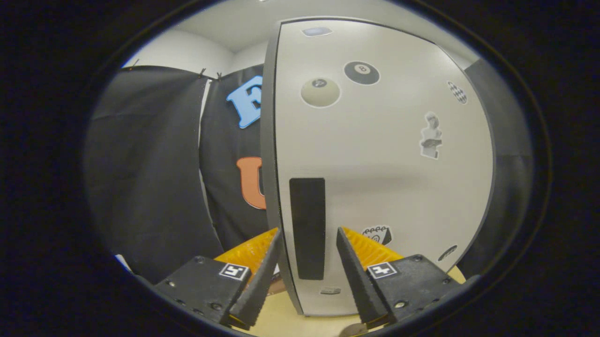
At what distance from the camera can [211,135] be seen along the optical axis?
76.4cm

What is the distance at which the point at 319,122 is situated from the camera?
15.8cm

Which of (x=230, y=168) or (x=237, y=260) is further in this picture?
(x=230, y=168)

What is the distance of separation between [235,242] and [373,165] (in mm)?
877

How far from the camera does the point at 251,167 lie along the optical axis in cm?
70.4

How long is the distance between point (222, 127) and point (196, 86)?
50.3 centimetres

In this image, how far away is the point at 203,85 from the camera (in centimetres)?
75.4

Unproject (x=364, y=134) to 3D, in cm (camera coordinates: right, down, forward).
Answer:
(6.6, -4.4, 15.2)

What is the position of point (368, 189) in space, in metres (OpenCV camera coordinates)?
(0.070, 0.025, 0.154)

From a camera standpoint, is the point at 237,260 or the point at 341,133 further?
the point at 341,133

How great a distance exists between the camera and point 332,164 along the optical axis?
0.158 metres

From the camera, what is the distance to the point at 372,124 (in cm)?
14.9

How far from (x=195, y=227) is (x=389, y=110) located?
99.3 cm

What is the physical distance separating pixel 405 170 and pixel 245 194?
0.705 m

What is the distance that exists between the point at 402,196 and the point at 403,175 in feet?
0.110

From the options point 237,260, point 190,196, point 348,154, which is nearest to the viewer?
point 237,260

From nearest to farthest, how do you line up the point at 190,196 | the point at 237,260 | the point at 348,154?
1. the point at 237,260
2. the point at 348,154
3. the point at 190,196

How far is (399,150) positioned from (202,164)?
0.937 meters

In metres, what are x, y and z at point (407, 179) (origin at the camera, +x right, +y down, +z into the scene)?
(0.124, 0.014, 0.151)

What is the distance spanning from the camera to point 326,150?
158 mm

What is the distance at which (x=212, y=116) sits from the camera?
782mm

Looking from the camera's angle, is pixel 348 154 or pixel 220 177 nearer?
pixel 348 154

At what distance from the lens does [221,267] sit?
6.3 centimetres
